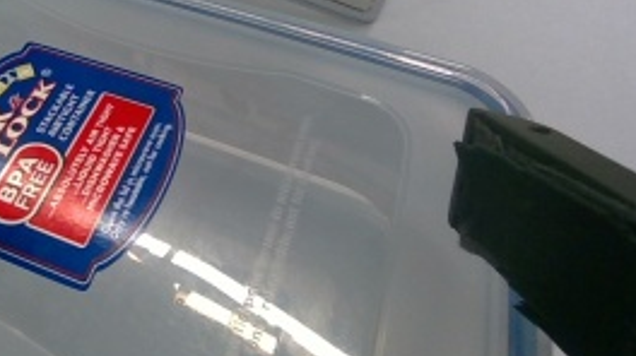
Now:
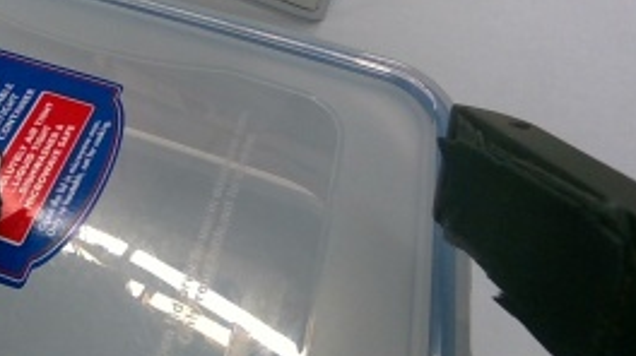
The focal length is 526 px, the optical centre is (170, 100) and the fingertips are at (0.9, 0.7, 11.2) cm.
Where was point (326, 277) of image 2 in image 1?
[394, 294]
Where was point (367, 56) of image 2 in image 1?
[427, 59]
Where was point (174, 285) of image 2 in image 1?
[238, 295]
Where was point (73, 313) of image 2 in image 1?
[138, 319]
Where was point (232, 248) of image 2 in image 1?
[297, 258]
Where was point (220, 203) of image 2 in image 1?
[285, 210]
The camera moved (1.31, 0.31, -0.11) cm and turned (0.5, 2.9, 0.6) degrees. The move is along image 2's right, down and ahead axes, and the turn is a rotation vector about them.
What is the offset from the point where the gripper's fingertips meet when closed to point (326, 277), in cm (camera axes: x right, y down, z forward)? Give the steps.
In image 1: (394, 294)
Lens distortion: small
Corrected for the turn = (394, 294) rotated by (-0.5, -2.9, -0.6) degrees = (366, 293)
Parallax in x = 366 - 326 = 40 px
Pixels from centre = 366 - 170 = 196 px
Depth = (focal length * move right - pixels from centre * move ahead) / parallax = (526 * 1.31 - 196 * (-0.11)) / 40 = (689.06 - (-21.56)) / 40 = 710.62 / 40 = 17.8 cm
Right of the camera = (x - centre x) * depth / focal length = (326 - 170) * 17.8 / 526 = 5.3 cm
Down from the camera = (y - centre y) * depth / focal length = (277 - 100) * 17.8 / 526 = 6.0 cm
From the fingertips = (right, down, depth) - fingertips = (5.3, 6.0, 17.8) - (0.9, 0.7, 11.2) = (4.4, 5.3, 6.6) cm
Between the fingers? no
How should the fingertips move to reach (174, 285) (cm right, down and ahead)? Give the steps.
In image 1: (238, 295)
Lens distortion: small
Corrected for the turn = (238, 295) rotated by (-0.5, -2.9, -0.6) degrees = (213, 299)
Parallax in x = 213 - 174 = 39 px
Pixels from centre = 213 - 170 = 43 px
Depth = (focal length * move right - pixels from centre * move ahead) / parallax = (526 * 1.31 - 43 * (-0.11)) / 39 = (689.06 - (-4.73)) / 39 = 693.79 / 39 = 17.8 cm
Right of the camera = (x - centre x) * depth / focal length = (174 - 170) * 17.8 / 526 = 0.1 cm
Down from the camera = (y - centre y) * depth / focal length = (285 - 100) * 17.8 / 526 = 6.3 cm
From the fingertips = (right, down, depth) - fingertips = (0.1, 6.3, 17.8) - (0.9, 0.7, 11.2) = (-0.8, 5.6, 6.6) cm
Between the fingers? no
